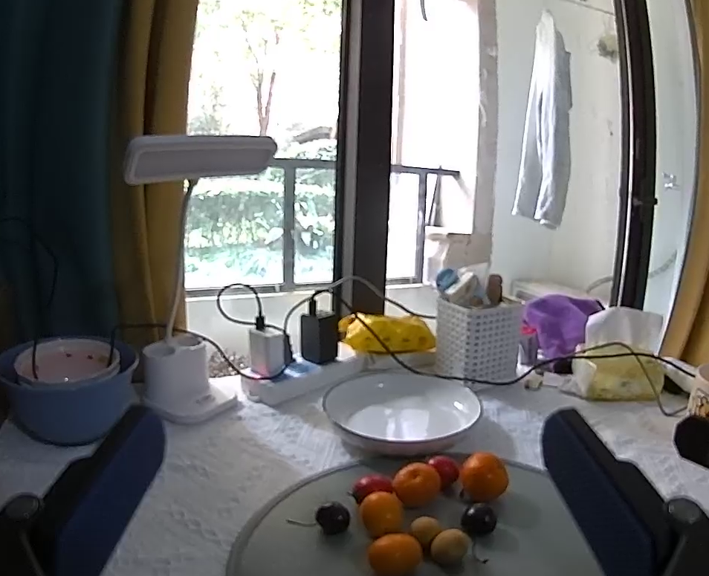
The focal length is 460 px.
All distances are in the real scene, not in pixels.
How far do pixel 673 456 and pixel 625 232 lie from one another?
84.8 cm

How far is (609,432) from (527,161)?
1.714 m

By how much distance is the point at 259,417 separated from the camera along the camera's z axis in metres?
0.516

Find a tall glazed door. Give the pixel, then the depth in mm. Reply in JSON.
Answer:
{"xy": [374, 50], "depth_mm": 663}

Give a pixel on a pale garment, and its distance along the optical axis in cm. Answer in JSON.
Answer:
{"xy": [545, 124], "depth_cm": 162.0}

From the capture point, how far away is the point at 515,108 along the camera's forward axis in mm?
2240

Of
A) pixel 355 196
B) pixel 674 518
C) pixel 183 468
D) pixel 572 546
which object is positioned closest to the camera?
pixel 674 518

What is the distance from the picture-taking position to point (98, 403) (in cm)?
38.9

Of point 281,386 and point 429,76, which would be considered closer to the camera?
point 281,386

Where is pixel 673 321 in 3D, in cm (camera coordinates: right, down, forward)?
(88.4, 9.4, 103.5)

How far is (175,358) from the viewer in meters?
0.504

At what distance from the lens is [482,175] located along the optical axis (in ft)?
7.884

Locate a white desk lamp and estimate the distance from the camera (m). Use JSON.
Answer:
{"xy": [197, 162], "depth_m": 0.381}

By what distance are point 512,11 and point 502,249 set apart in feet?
4.415

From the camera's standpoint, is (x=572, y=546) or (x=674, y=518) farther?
(x=572, y=546)

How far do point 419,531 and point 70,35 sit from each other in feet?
2.041

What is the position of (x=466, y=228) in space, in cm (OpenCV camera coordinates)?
(62.1, -32.9, 246.6)

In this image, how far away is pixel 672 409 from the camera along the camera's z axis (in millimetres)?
482

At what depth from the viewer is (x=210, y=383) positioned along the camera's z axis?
1.879ft

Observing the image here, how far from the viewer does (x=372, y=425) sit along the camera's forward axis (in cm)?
49.3
